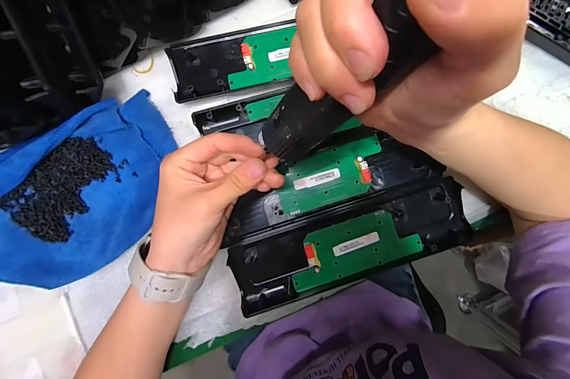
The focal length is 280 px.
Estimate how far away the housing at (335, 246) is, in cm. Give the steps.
Opposite edges: (236, 280), (462, 203)
True size ≈ 24.4 cm
Size in the image = √((462 - 236)² + (280 - 203)²) = 239 px
Distance = focal length · true size / size in the image = 280 · 24.4 / 239 = 28.6 cm
